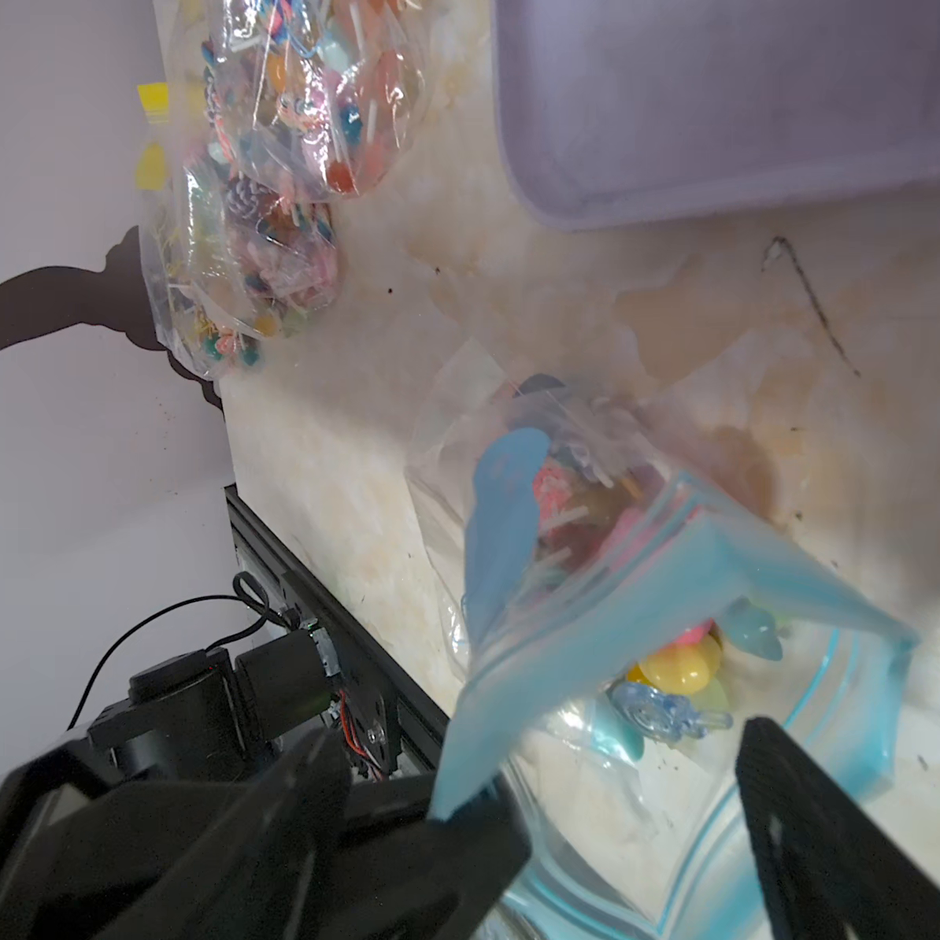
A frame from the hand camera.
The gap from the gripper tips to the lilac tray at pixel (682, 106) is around 0.143 meters.
